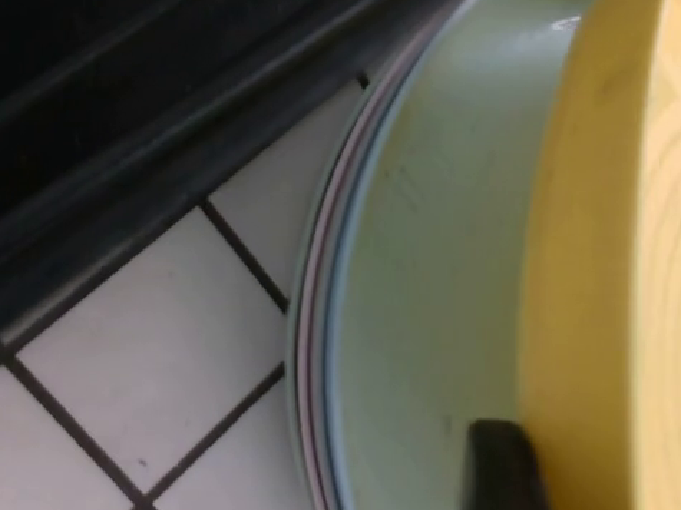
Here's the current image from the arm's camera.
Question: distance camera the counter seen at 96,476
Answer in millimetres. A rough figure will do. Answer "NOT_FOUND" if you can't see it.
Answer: 209 millimetres

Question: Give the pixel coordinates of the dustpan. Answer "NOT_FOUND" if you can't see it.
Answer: NOT_FOUND

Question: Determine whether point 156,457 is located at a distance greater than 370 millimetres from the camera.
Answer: no

